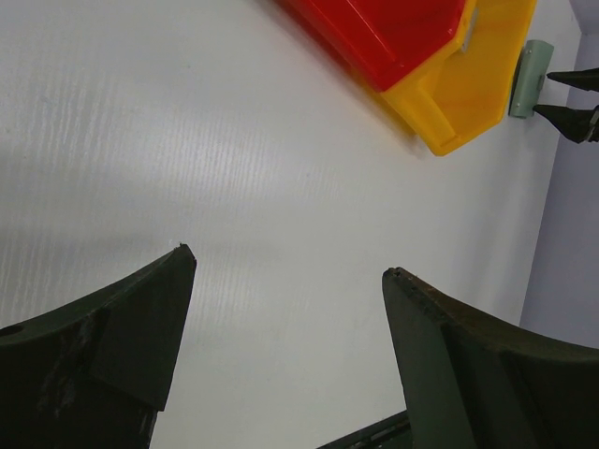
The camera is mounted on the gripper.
How far across, left or right, is the yellow bin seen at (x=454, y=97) from the jaws? [inches]

6.5 inches right

how far forward must the claw go to be level with the yellow bin
[inches]

10.5 inches

